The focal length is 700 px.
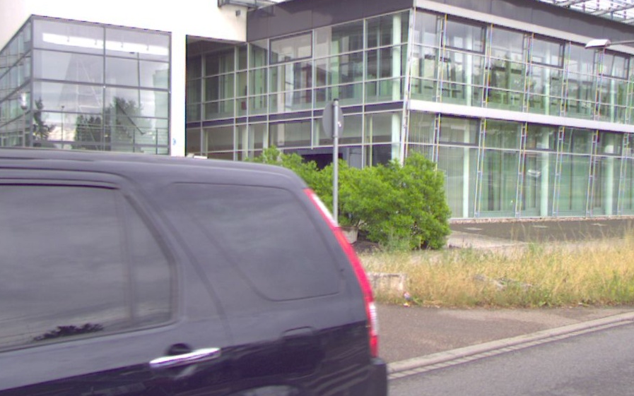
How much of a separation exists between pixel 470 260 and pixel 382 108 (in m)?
14.5

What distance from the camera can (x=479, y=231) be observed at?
23888 mm

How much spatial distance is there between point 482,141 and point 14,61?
19821mm

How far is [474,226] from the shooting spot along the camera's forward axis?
989 inches

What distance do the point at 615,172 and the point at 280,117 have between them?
666 inches

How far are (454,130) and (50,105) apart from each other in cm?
1799

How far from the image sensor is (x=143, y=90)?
31.5 m

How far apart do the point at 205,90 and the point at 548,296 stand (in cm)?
2895

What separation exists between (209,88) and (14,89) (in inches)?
427

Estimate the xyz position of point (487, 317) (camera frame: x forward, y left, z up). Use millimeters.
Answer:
(9439, -2230, -1517)

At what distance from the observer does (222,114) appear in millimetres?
36718

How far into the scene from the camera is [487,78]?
93.3 ft

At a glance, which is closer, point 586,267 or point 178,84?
point 586,267

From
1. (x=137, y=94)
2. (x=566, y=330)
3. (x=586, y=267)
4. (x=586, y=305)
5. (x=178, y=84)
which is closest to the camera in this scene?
(x=566, y=330)

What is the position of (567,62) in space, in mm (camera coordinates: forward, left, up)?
(31393, -10778, 5653)

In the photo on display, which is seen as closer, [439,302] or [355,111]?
[439,302]

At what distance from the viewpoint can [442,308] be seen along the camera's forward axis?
9.90 metres

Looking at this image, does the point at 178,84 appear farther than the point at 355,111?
Yes

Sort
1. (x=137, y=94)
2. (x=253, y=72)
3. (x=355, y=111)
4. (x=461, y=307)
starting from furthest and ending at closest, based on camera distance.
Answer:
1. (x=253, y=72)
2. (x=137, y=94)
3. (x=355, y=111)
4. (x=461, y=307)

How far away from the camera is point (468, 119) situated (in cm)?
2883

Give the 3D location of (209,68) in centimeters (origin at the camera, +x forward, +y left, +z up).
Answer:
(3708, 576, 666)

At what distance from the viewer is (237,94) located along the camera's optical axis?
104ft

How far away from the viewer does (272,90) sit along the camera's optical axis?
99.3 ft
